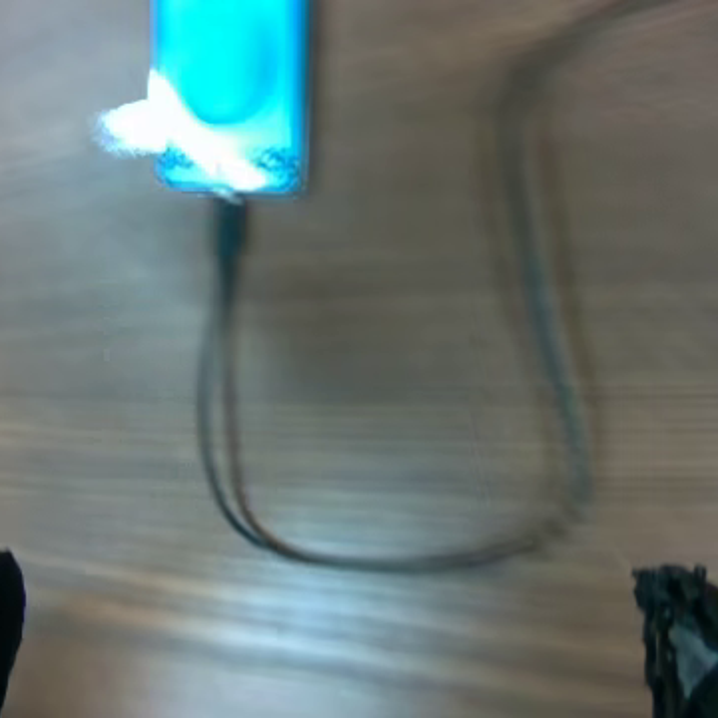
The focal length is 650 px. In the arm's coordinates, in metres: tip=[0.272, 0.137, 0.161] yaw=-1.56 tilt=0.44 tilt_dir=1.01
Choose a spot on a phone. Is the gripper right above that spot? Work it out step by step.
Phone: at (232, 42)
Going straight down, the gripper lands at: (499, 367)
Offset right in the picture ≈ -0.112 m
Offset up in the picture ≈ 0.126 m
Picture right, in the arm's axes = (cos(yaw), sin(yaw)) = (cos(-1.56), sin(-1.56)) = (0.011, -1.000)
Picture up, in the arm's axes = (-sin(yaw), cos(yaw)) = (1.000, 0.011)
Move = offset right · picture right + offset up · picture up = -0.112 · (0.011, -1.000) + 0.126 · (1.000, 0.011) = (0.125, 0.113) m
Target = tip + move = (0.272, 0.137) + (0.125, 0.113) = (0.397, 0.250) m
Length of the move = √(0.125² + 0.113²) = 0.169 m
Lined up (within 0.02 m)? 0.169 ≥ 0.02, so no
